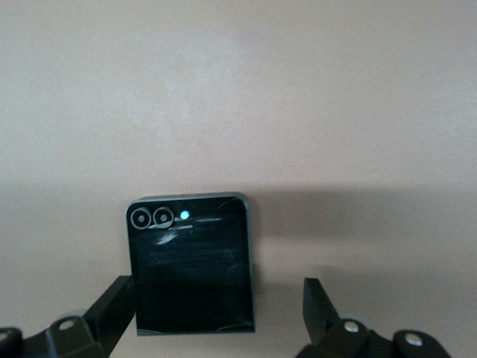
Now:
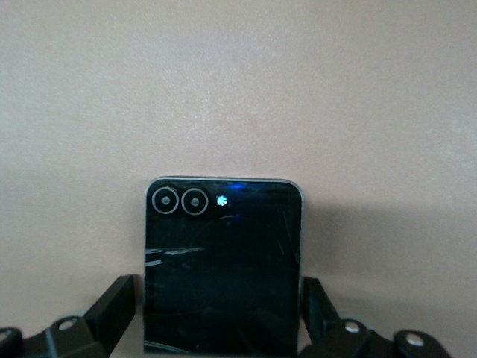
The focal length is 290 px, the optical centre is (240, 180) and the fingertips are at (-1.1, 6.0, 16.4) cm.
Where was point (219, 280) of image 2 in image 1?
[189, 276]
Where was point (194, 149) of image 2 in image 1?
[163, 173]
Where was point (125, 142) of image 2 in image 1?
[108, 172]
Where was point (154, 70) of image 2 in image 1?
[124, 113]
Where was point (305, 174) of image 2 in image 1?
[253, 182]
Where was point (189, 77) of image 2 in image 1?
[152, 116]
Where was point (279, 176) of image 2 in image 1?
[231, 187]
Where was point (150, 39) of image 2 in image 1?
[119, 90]
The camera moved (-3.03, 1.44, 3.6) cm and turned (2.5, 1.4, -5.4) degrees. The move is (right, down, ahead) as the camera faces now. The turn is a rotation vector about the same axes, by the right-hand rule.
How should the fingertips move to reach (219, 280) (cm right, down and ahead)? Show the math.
Match in image 1: (189, 276)
Lens distortion: small
Without the rotation = (189, 276) rotated by (-2.5, -1.4, 5.4) degrees = (171, 285)
Shift in x = 171 - 219 = -48 px
Pixels from centre = 171 - 240 = -69 px
Depth = (focal length * move right - pixels from centre * move ahead) / shift = (290 * (-3.03) - (-69) * 3.6) / (-48) = (-878.7 - (-248.4)) / (-48) = -630.3 / (-48) = 13.1 cm
Right of the camera = (x - centre x) * depth / focal length = (219 - 240) * 13.1 / 290 = -0.9 cm
Down from the camera = (y - centre y) * depth / focal length = (280 - 180) * 13.1 / 290 = 4.5 cm
Offset = (right, down, depth) - fingertips = (-0.9, 4.5, 13.1) - (-1.1, 6.0, 16.4) = (0.2, -1.5, -3.3) cm
Between the fingers? no
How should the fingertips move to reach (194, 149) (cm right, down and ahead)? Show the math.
Match in image 1: (163, 173)
Lens distortion: small
Without the rotation = (163, 173) rotated by (-2.5, -1.4, 5.4) degrees = (156, 178)
Shift in x = 156 - 194 = -38 px
Pixels from centre = 156 - 240 = -84 px
Depth = (focal length * move right - pixels from centre * move ahead) / shift = (290 * (-3.03) - (-84) * 3.6) / (-38) = (-878.7 - (-302.4)) / (-38) = -576.3 / (-38) = 15.2 cm
Right of the camera = (x - centre x) * depth / focal length = (194 - 240) * 15.2 / 290 = -2.4 cm
Down from the camera = (y - centre y) * depth / focal length = (149 - 180) * 15.2 / 290 = -1.6 cm
Offset = (right, down, depth) - fingertips = (-2.4, -1.6, 15.2) - (-1.1, 6.0, 16.4) = (-1.3, -7.6, -1.2) cm
Between the fingers? no
